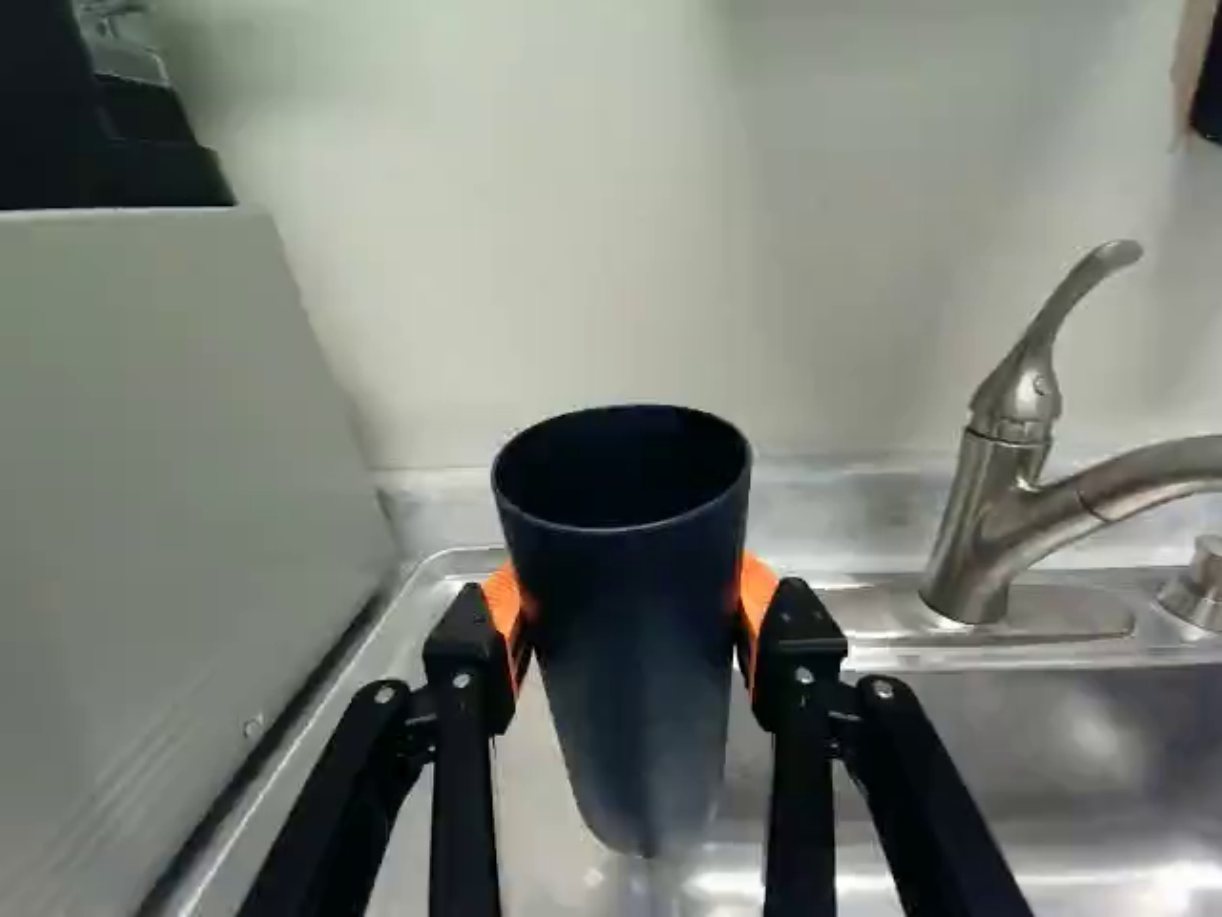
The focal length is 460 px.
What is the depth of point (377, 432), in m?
0.443
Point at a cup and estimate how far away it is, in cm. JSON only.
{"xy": [621, 501], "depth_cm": 17.0}
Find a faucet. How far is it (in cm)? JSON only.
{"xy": [1007, 520], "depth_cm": 28.8}
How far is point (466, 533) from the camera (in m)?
0.450
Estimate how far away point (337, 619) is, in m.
0.346
